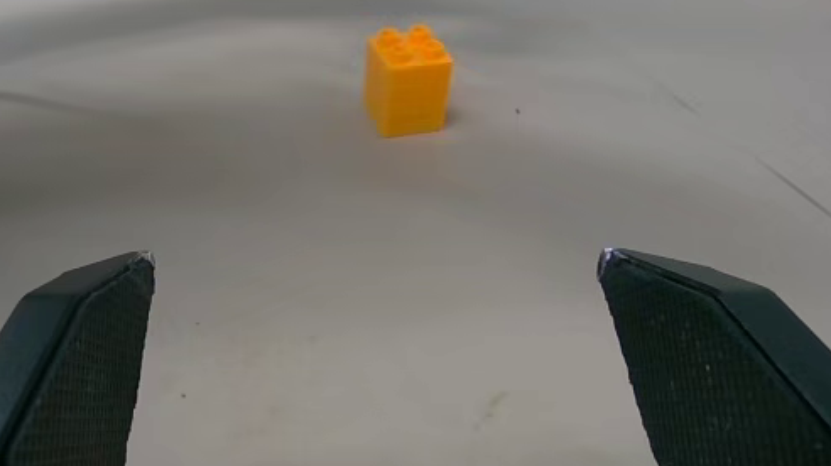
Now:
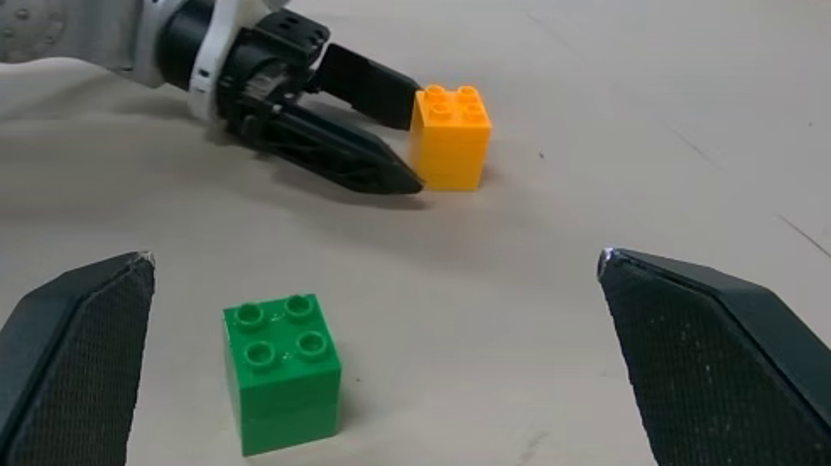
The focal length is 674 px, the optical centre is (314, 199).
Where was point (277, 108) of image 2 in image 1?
moved
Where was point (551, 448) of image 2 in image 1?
[515, 406]
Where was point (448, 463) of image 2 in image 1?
[404, 423]
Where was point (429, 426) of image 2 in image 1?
[386, 385]
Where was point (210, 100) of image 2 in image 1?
moved
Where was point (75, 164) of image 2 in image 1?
[31, 130]
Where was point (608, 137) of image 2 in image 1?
[589, 92]
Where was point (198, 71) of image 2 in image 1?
moved
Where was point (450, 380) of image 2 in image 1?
[410, 339]
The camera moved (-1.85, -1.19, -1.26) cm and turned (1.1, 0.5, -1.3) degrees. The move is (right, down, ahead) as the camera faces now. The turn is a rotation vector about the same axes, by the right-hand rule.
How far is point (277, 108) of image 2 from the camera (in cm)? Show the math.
Same point in image 1: it moved, so can't triangulate
Estimated depth: about 29.8 cm
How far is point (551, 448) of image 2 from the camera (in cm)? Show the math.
Same point in image 1: (515, 406)
Lens distortion: small
With the camera's turn undone = (515, 406) rotated by (-1.1, -0.5, 1.3) degrees = (505, 424)
Shift in x = 505 - 551 = -46 px
Pixels from centre = 505 - 314 = 191 px
Depth = (focal length * move right - pixels from centre * move ahead) / shift = (674 * (-1.85) - 191 * (-1.26)) / (-46) = (-1246.9 - (-240.66)) / (-46) = -1006.24 / (-46) = 21.9 cm
